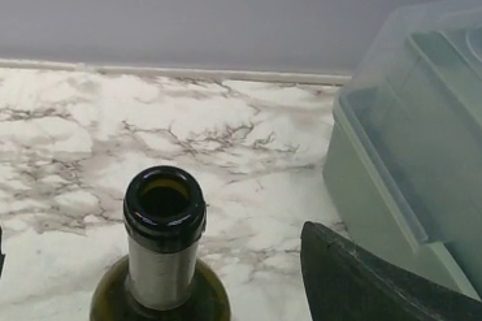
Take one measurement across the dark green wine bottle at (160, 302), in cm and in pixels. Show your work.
Real size: about 6.9 cm
Edges: (89, 320), (223, 288)
Size in the image = sqrt((223 - 89)^2 + (320 - 288)^2) = 138 px
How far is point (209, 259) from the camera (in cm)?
48.4
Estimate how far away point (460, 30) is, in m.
0.37
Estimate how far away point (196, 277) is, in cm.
24.2
